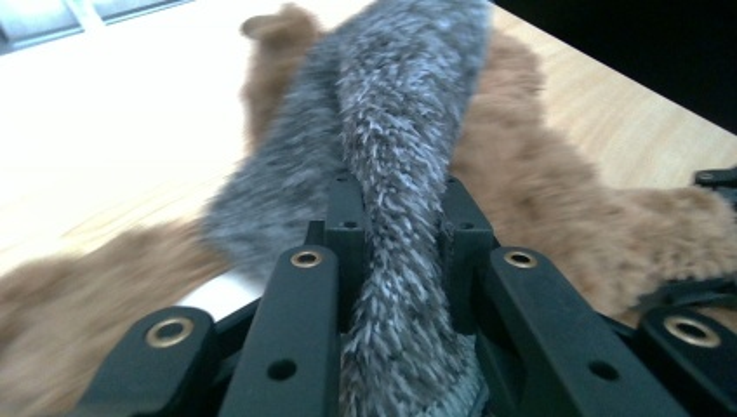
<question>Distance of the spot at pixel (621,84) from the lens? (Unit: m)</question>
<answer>Somewhere near 0.376 m.</answer>
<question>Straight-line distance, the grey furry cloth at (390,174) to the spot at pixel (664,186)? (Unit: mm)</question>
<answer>Around 307 mm.</answer>
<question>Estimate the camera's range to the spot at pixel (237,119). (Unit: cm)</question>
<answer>Roughly 30.1 cm.</answer>
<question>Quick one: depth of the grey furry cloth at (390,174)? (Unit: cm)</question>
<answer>9.4 cm or so.</answer>
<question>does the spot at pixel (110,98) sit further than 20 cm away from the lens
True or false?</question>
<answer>True</answer>
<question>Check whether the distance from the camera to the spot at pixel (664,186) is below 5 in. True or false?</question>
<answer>False</answer>
